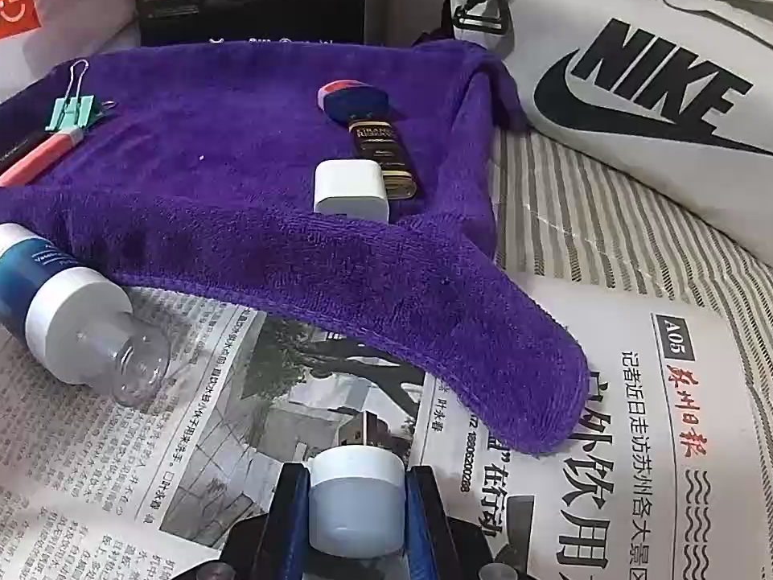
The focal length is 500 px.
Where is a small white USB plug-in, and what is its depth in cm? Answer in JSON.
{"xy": [355, 501], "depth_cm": 10.6}
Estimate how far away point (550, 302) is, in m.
0.170
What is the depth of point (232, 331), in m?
0.163
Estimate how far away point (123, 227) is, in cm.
15.7
